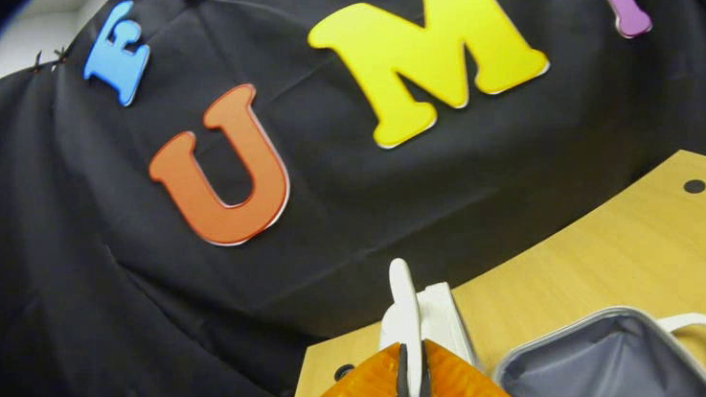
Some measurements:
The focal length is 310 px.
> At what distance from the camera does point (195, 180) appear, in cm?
55.0cm.
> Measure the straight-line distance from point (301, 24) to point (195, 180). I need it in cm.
roughly 38.0cm
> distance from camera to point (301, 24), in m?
The depth is 0.449m.
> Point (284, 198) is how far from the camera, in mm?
Roughly 542mm from the viewpoint.
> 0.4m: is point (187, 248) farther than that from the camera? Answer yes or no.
Yes.
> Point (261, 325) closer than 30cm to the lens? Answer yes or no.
No.
